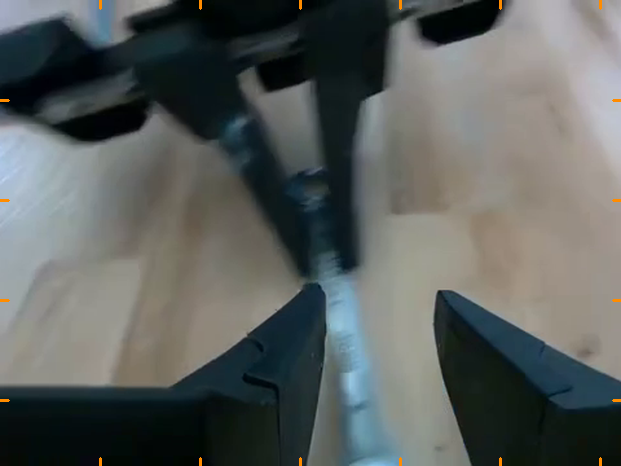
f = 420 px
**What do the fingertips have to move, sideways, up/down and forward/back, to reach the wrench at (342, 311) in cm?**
left 1.0, down 1.5 and forward 2.6

